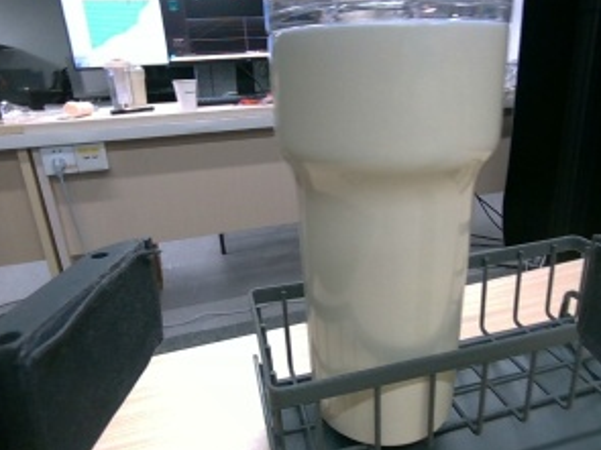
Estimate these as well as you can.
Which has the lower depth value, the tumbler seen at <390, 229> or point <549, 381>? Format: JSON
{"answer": "tumbler seen at <390, 229>"}
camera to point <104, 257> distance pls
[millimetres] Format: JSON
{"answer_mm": 84}
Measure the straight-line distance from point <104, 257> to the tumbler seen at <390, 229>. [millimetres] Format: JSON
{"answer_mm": 113}
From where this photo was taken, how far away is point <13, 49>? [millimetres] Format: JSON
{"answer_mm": 4085}
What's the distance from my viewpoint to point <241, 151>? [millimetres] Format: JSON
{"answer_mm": 1504}
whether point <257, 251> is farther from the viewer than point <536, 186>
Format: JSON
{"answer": true}
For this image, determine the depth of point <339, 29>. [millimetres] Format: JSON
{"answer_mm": 146}
